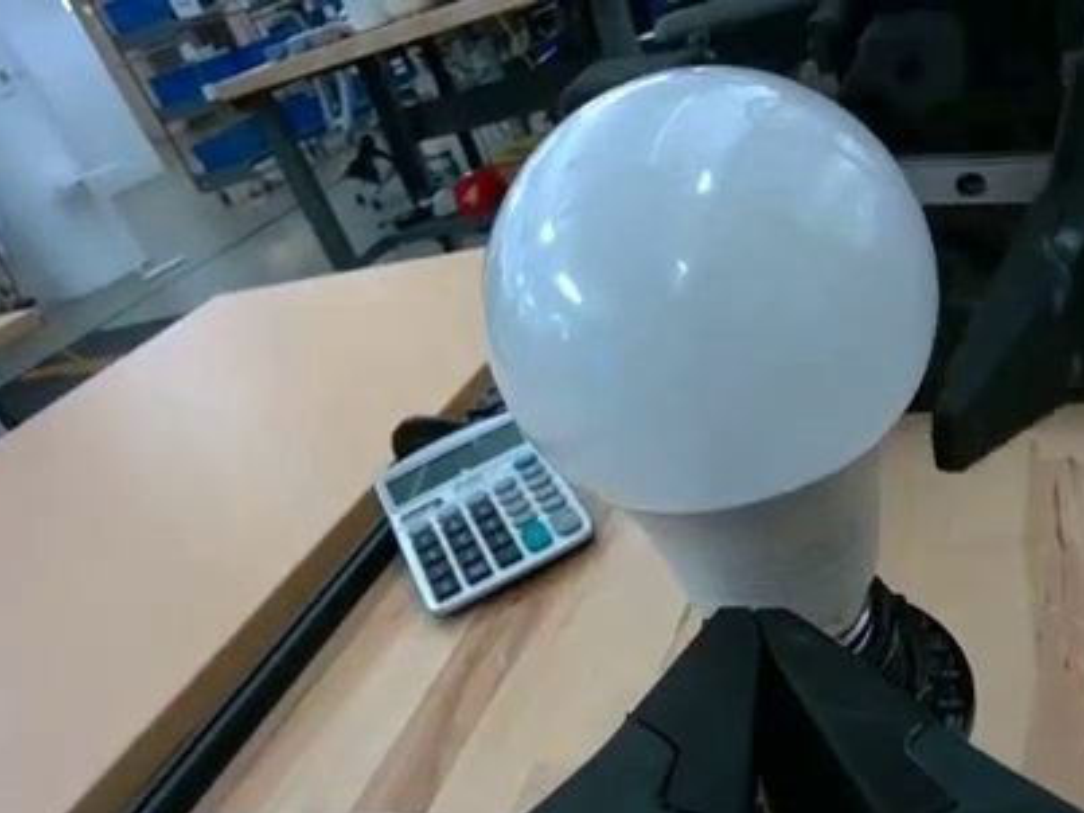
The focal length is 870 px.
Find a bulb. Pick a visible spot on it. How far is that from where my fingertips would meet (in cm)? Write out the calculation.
Where the fingertips would meet: pixel (755, 643), depth ≈ 11.0 cm
Bulb: pixel (711, 273), depth ≈ 8.9 cm
Forward = object depth − fingertip depth = 8.9 − 11.0 = -2.1 cm
Right of the fingertips ≈ -0.6 cm
Down from the fingertips ≈ -4.1 cm
Straight-line distance = √(forward² + right² + down²) = √((-2.1)² + (-0.6)² + (-4.1)²) = 4.6 cm
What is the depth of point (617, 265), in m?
0.090
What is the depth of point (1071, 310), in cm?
14.6
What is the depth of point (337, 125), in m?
3.319
